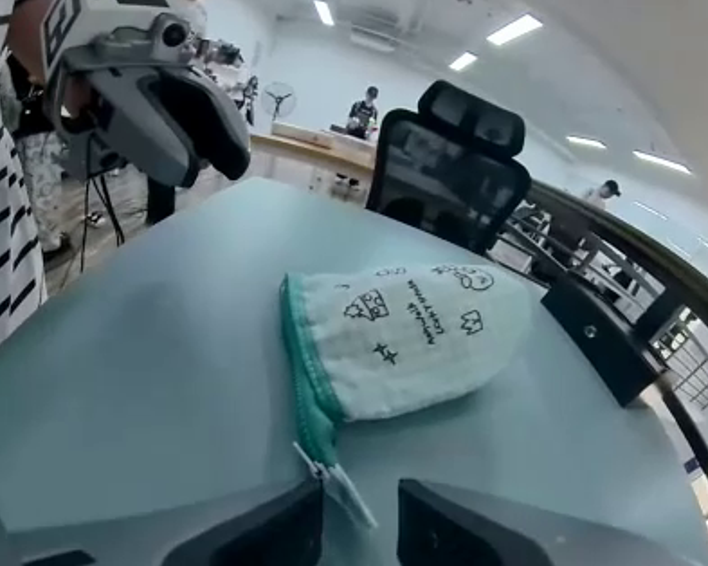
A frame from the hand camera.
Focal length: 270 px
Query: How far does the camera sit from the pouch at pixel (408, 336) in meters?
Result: It's 0.177 meters away.
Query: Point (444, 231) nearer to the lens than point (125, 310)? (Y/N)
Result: N
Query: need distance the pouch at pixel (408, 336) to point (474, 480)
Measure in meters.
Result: Close to 0.105 meters.
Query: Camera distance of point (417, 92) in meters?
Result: It's roughly 4.409 meters from the lens.
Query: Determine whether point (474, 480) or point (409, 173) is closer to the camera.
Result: Should be point (474, 480).
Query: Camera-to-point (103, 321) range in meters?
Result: Around 0.150 meters.
